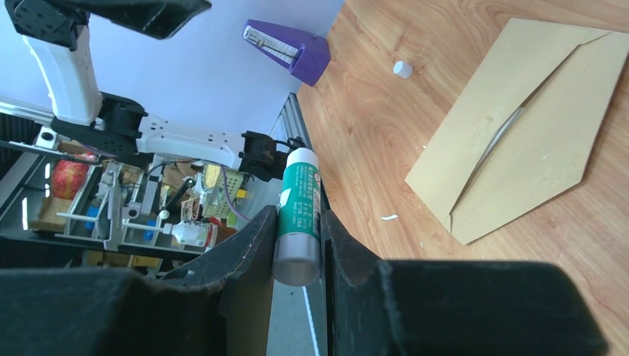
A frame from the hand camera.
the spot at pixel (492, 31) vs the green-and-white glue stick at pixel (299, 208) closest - The green-and-white glue stick at pixel (299, 208).
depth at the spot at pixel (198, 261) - 8.6 cm.
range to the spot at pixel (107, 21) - 72.9 cm.
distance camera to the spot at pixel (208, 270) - 7.7 cm.
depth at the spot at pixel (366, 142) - 53.4 cm.
